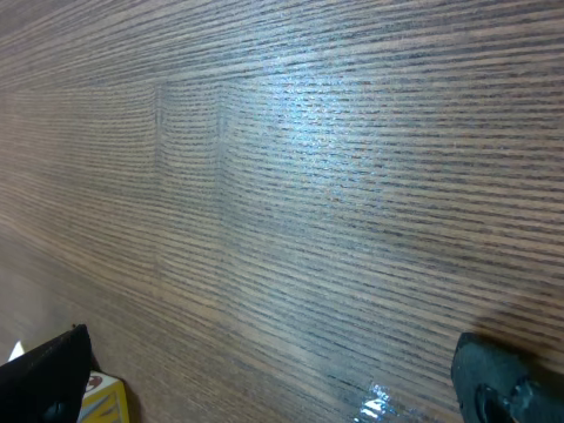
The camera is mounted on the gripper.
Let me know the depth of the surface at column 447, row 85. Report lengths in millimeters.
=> 88
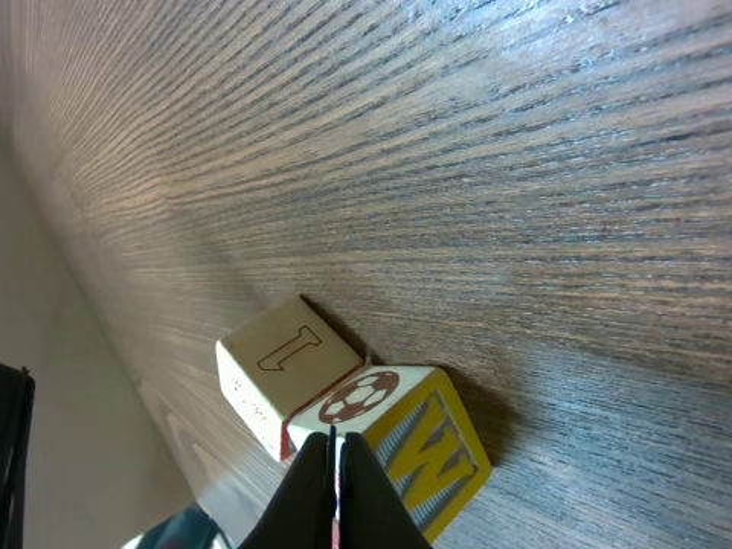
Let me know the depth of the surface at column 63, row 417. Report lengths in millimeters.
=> 567
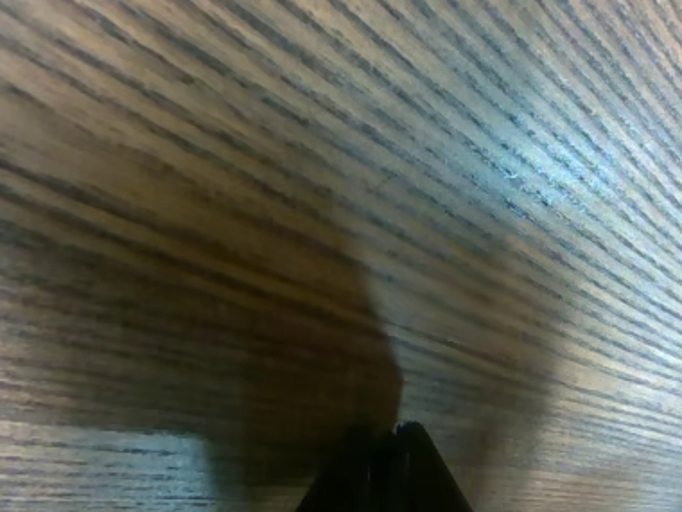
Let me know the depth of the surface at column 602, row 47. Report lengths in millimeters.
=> 74
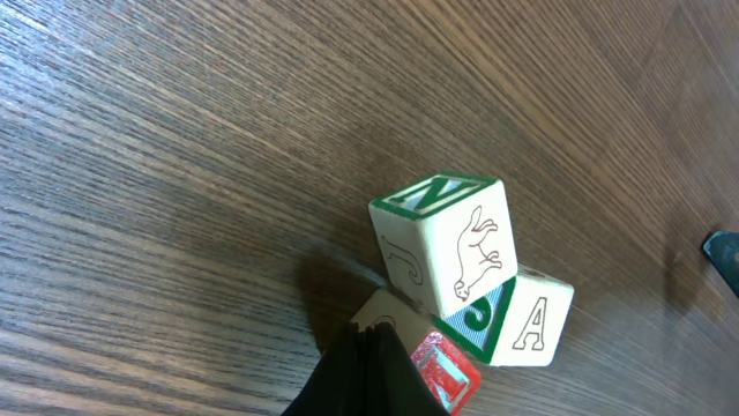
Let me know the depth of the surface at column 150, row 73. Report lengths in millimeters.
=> 87
